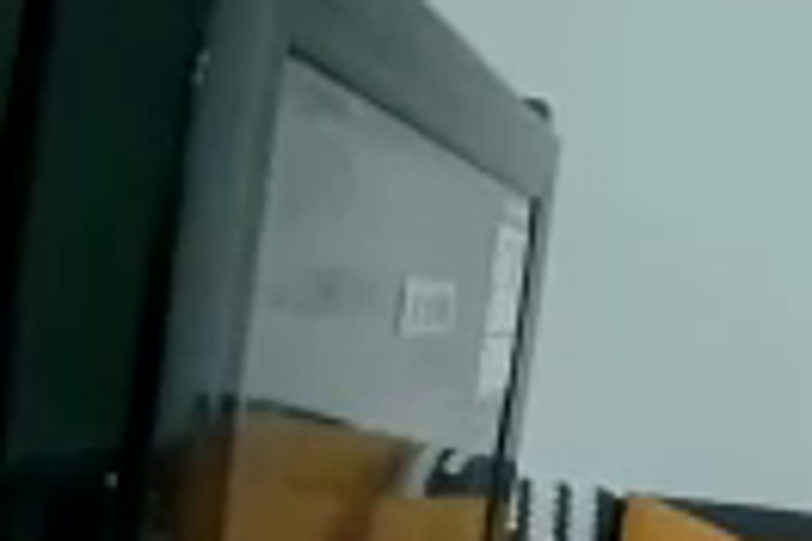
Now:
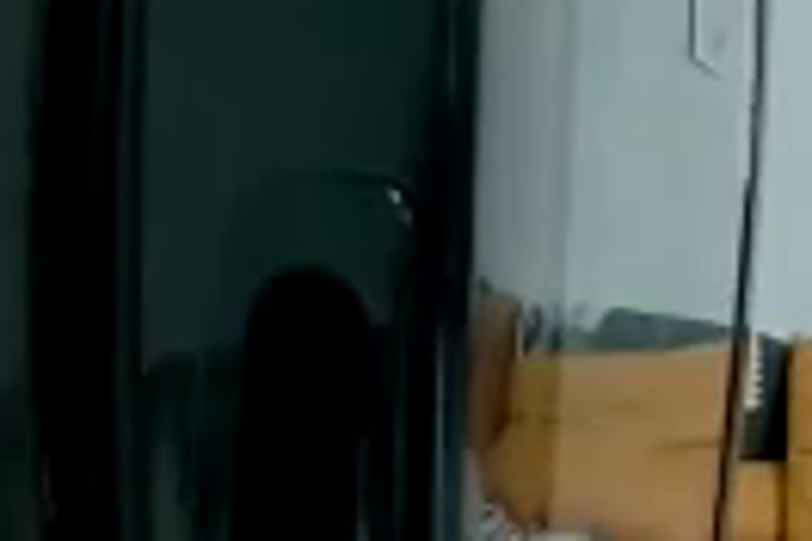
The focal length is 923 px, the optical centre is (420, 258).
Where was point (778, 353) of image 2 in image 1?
[611, 506]
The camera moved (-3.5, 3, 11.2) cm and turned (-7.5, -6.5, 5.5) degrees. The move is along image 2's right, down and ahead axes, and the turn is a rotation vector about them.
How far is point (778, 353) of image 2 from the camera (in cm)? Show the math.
In image 1: (611, 506)
Lens distortion: too large to triangulate
Estimated depth ≈ 137.2 cm
